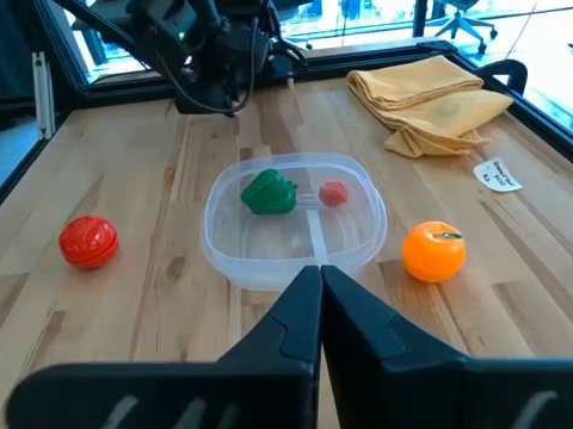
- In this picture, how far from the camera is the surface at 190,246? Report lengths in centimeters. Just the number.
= 40.9
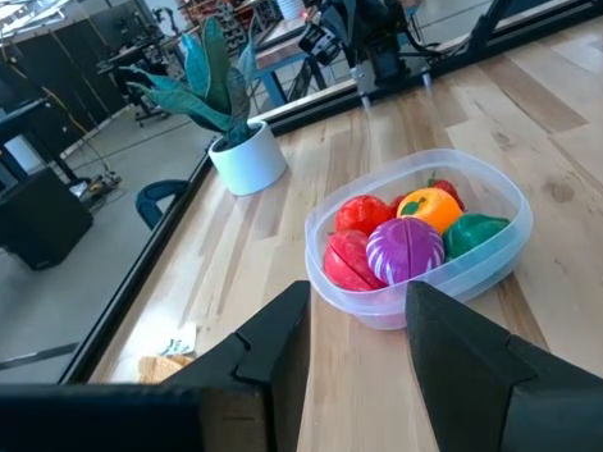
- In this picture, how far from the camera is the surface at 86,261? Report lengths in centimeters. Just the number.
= 329.0
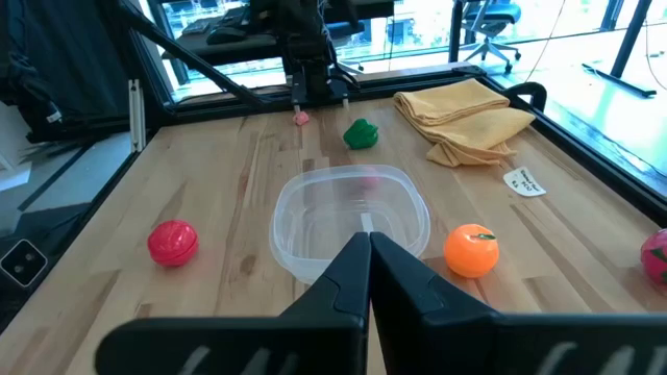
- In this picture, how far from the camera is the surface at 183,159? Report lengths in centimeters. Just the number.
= 61.0
